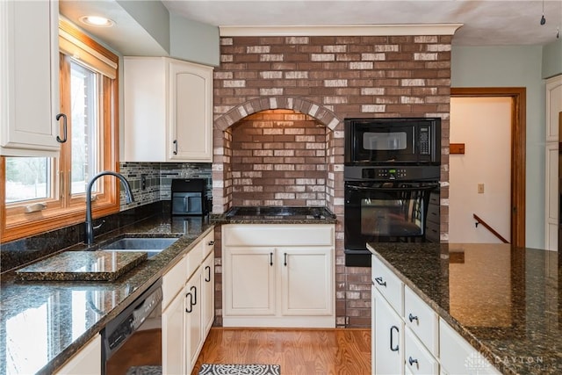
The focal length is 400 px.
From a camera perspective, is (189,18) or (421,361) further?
(189,18)

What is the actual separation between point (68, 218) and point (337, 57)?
7.34ft

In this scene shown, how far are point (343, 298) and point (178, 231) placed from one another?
1.44 m

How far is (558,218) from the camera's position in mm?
3350

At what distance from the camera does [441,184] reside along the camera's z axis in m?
3.17

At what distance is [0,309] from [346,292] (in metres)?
2.46

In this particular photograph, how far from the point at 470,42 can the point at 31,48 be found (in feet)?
10.9

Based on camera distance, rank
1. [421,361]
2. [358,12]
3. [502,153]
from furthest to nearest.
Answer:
[502,153] → [358,12] → [421,361]

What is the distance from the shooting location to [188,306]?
2293mm

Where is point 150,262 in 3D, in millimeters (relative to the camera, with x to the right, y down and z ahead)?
(-590, 338, 1791)

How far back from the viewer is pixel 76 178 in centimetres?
242

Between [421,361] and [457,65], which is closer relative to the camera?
[421,361]

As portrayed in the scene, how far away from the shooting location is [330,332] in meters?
3.14

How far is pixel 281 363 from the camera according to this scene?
266 centimetres

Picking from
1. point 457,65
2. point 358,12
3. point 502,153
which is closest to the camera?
point 358,12

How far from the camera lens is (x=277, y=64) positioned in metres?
3.17

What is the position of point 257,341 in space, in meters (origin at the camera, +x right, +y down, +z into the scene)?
(-0.18, 1.16, 3.00)

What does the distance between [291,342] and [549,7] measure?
3.00 metres

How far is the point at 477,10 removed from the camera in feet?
9.14

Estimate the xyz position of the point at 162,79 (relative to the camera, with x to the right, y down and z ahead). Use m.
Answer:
(-0.88, -0.80, 2.94)

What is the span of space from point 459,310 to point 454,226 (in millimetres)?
3851

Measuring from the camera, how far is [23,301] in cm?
128
